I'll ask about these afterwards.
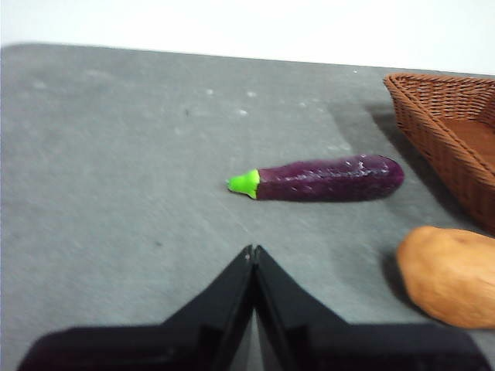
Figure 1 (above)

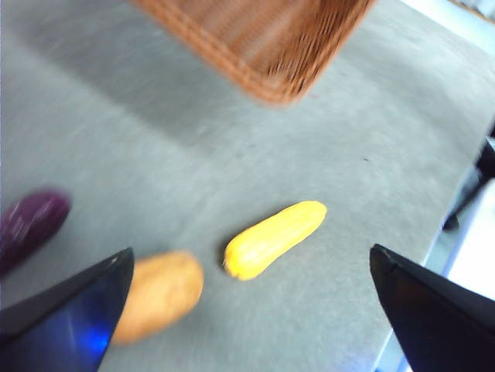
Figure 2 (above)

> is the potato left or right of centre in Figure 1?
Right
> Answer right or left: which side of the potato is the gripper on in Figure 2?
Right
